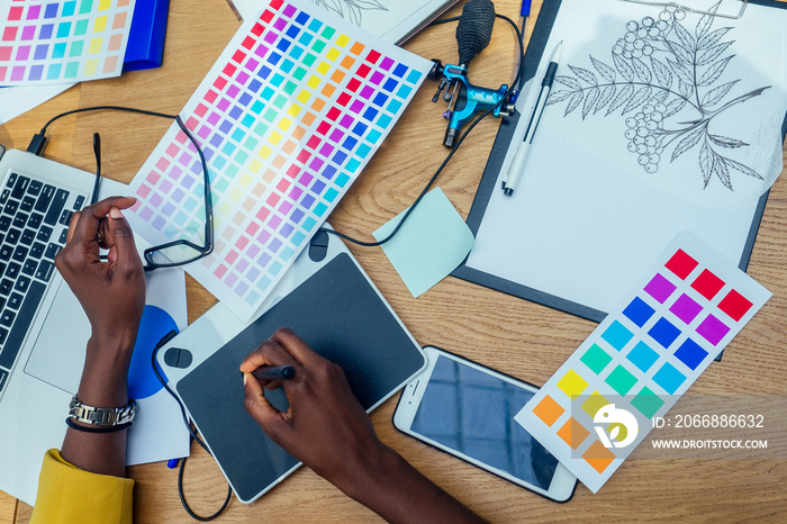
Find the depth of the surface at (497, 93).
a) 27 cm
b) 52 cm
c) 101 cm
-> b) 52 cm
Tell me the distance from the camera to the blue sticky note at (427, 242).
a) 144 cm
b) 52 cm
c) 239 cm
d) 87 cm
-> b) 52 cm
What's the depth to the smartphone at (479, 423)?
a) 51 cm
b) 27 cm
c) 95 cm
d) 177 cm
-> a) 51 cm
